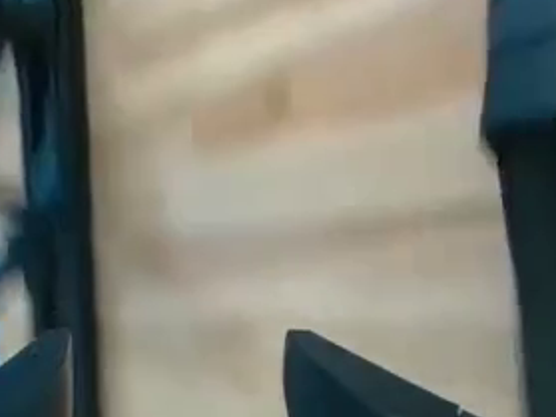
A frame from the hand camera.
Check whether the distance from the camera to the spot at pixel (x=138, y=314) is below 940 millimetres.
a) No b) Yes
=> b) Yes
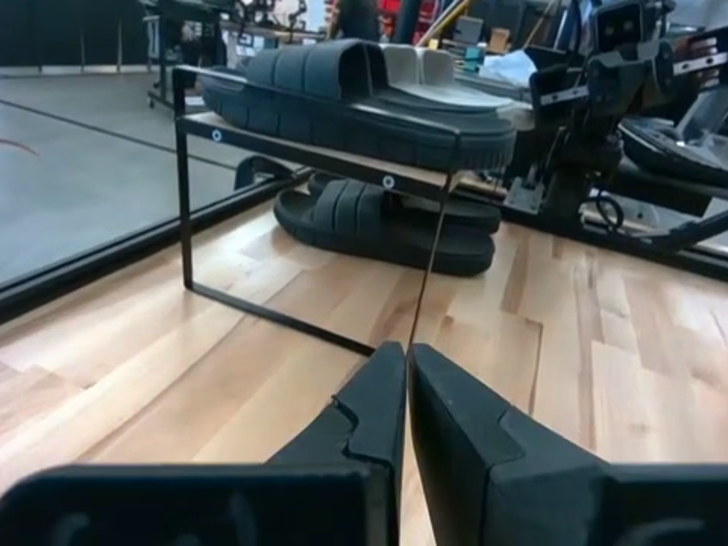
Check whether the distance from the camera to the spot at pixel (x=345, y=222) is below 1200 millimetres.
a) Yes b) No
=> a) Yes
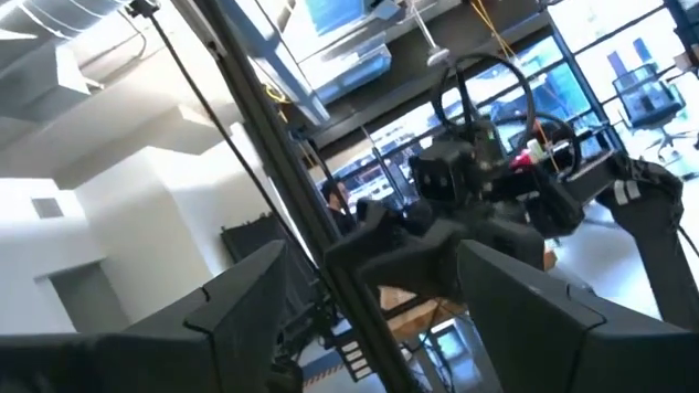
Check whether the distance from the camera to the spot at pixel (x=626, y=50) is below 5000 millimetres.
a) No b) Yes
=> b) Yes
